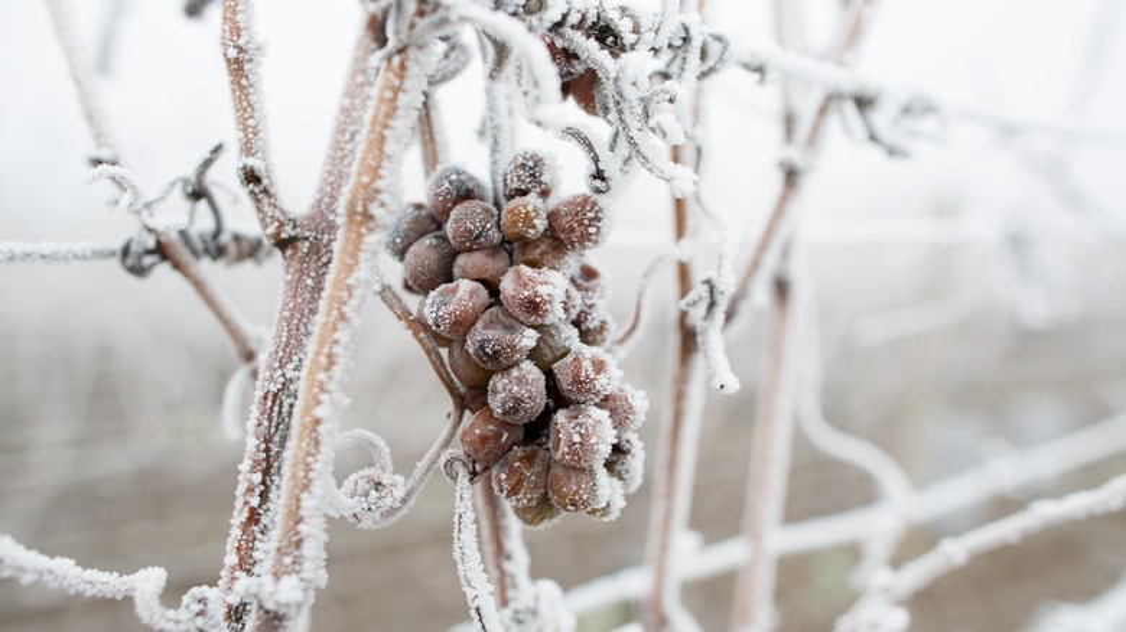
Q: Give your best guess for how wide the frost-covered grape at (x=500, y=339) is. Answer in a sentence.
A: My estimate is 1.4 cm.
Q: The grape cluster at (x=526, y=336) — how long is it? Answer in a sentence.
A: My estimate is 7.1 cm.
